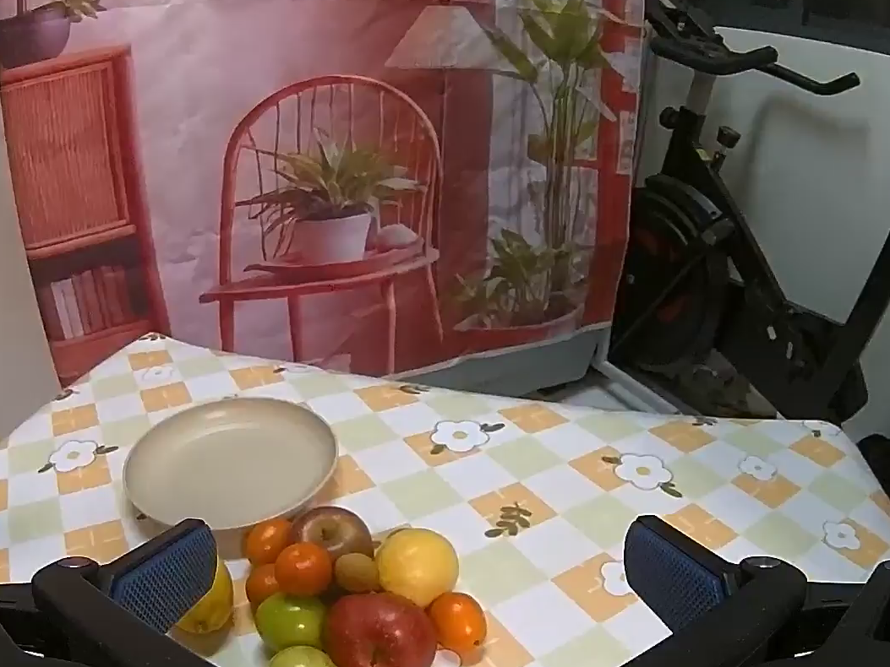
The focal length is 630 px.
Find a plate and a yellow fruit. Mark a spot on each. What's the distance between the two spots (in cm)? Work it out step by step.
Plate: pixel (230, 465), depth: about 56.7 cm
Yellow fruit: pixel (417, 566), depth: about 40.4 cm
Offset in the image plane: about 18.0 cm
Depth offset = 56.7 - 40.4 = 16.3 cm
Total distance = sqrt(offset in the image plane^2 + depth offset^2) = sqrt(18.0^2 + 16.3^2) = 24.3 cm
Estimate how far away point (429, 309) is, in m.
1.276
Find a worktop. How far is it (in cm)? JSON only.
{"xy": [619, 452], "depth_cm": 59.3}
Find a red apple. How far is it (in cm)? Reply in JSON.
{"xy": [379, 638], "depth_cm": 35.0}
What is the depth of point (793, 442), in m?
0.596
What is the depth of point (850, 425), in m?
1.308
